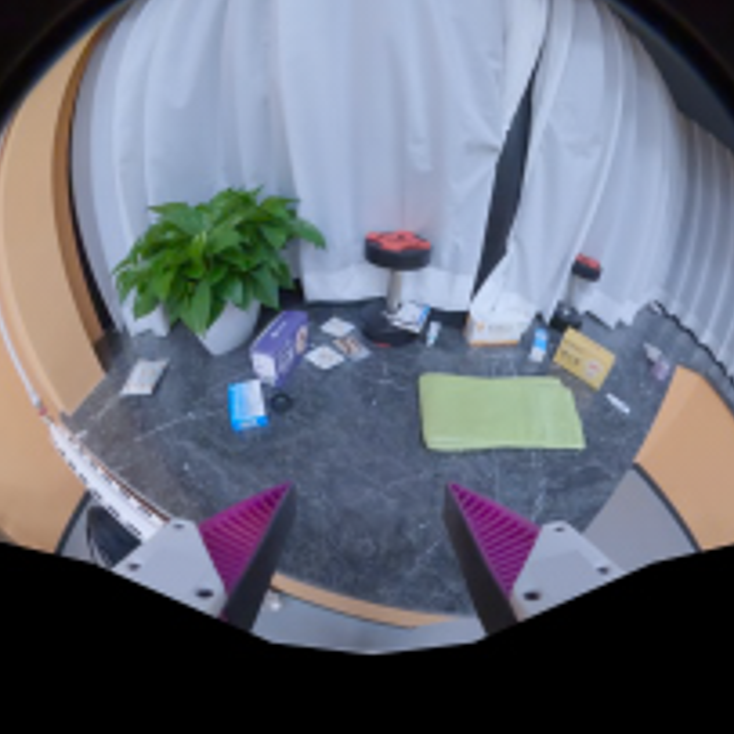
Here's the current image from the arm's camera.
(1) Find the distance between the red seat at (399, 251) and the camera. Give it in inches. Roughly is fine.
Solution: 26 in.
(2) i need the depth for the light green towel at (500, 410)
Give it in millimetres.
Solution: 639 mm.
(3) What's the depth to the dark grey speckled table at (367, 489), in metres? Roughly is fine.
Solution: 0.51 m.
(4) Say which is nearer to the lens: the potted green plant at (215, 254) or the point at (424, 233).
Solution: The potted green plant at (215, 254).
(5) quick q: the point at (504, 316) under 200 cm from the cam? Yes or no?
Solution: Yes.
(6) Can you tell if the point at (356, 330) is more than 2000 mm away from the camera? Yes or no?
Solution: No.
